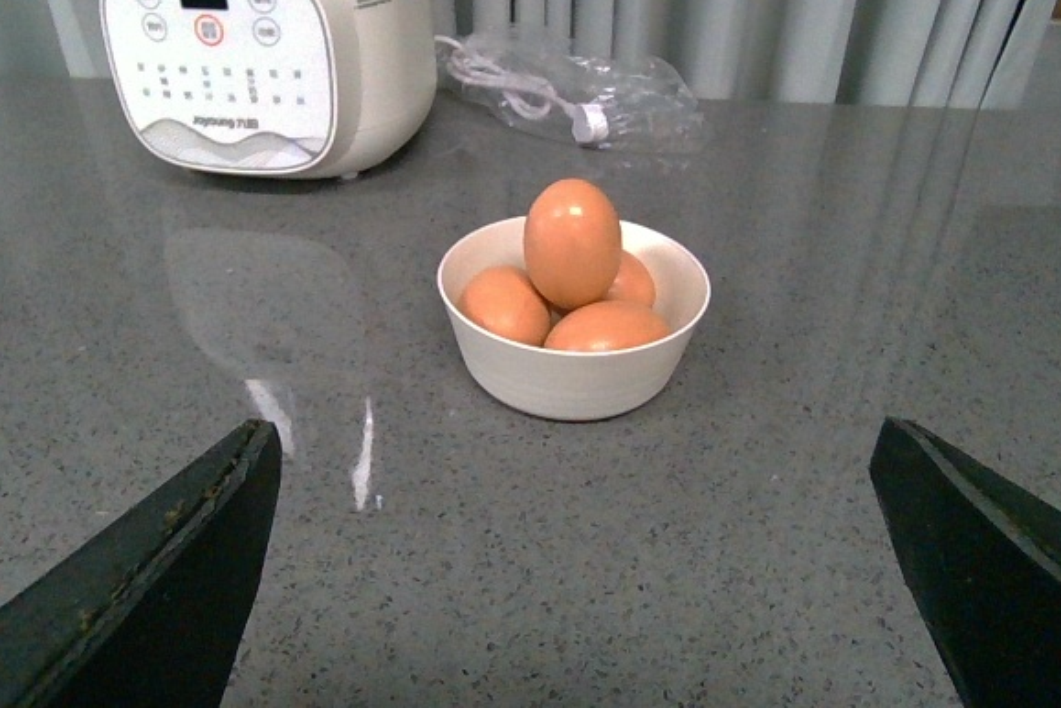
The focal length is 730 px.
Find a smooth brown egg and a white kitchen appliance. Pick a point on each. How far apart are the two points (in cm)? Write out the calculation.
Smooth brown egg: pixel (598, 327), depth: about 29.5 cm
White kitchen appliance: pixel (264, 2), depth: about 42.5 cm
Difference in the image plane: about 25.4 cm
Depth difference = 42.5 - 29.5 = 13.0 cm
Distance = sqrt(difference in the image plane^2 + depth difference^2) = sqrt(25.4^2 + 13.0^2) = 28.5 cm
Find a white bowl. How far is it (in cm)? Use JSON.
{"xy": [561, 386], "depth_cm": 28.7}
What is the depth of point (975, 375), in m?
0.339
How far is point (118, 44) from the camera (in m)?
0.451
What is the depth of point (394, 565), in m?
0.247
